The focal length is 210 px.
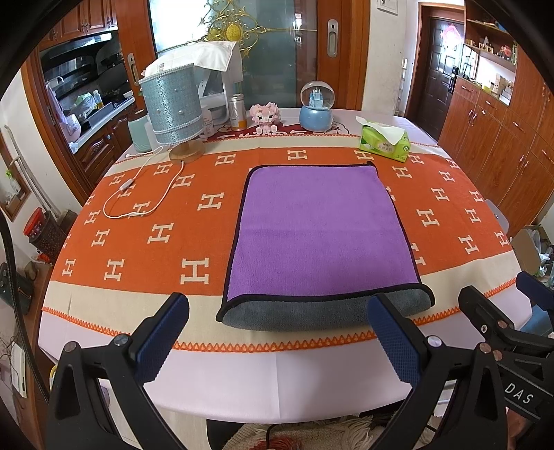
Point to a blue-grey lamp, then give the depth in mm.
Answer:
[171, 107], 365 mm

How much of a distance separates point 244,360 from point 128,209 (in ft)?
1.327

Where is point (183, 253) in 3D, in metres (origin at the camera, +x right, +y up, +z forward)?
(-0.151, -0.031, 0.325)

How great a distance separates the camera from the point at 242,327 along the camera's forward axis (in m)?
0.239

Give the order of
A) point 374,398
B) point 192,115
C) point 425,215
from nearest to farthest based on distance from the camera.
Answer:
1. point 374,398
2. point 425,215
3. point 192,115

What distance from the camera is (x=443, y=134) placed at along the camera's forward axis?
61.24 inches

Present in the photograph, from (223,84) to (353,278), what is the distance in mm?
637

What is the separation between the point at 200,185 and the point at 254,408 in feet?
1.365

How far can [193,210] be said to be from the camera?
1.264ft

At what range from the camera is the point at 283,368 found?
220 millimetres

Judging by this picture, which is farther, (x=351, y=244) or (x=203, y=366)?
(x=351, y=244)

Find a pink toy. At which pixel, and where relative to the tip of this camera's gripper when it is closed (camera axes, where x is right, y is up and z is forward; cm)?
(265,118), offset (-2.9, 36.4, 40.9)

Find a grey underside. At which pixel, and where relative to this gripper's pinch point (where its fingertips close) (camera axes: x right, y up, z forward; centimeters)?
(322, 312), offset (5.7, -5.9, 11.3)

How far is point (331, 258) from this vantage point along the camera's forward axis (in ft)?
1.003

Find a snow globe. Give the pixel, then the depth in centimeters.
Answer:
[317, 107], 52.0 centimeters

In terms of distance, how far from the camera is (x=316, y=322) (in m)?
0.239

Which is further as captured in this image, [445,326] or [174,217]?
[174,217]

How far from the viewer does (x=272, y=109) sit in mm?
534

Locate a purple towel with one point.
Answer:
(322, 228)

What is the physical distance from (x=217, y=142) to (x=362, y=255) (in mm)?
489

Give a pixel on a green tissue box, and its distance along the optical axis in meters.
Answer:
(384,142), 0.445 meters

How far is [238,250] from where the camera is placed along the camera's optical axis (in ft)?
1.052

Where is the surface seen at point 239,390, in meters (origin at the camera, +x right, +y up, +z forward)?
(-0.044, -0.186, 0.203)
